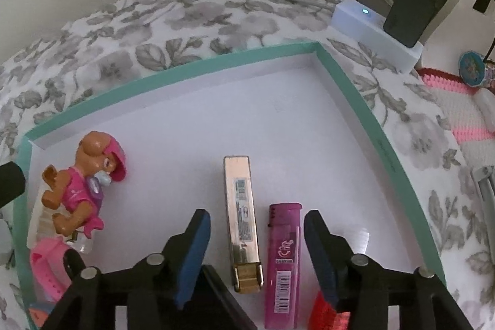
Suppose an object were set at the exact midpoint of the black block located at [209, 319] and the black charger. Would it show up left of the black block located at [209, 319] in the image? no
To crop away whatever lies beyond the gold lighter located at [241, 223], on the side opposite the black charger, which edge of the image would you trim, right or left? left
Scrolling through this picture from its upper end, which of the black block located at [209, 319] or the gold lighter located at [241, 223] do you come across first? the gold lighter
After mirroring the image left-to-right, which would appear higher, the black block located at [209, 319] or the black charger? the black charger
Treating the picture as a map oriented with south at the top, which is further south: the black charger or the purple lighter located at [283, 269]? the black charger
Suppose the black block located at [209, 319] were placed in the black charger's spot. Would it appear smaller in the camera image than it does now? yes
